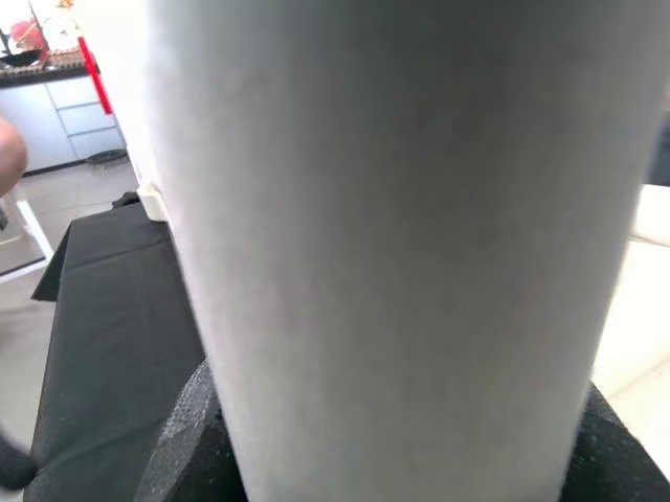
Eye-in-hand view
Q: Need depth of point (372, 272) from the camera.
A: I'd estimate 45 mm.
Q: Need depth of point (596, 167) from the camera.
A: I'd estimate 43 mm.
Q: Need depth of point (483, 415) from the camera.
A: I'd estimate 54 mm.
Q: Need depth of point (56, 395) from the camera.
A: I'd estimate 377 mm.
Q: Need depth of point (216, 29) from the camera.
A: I'd estimate 39 mm.
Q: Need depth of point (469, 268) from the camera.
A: I'd estimate 45 mm.
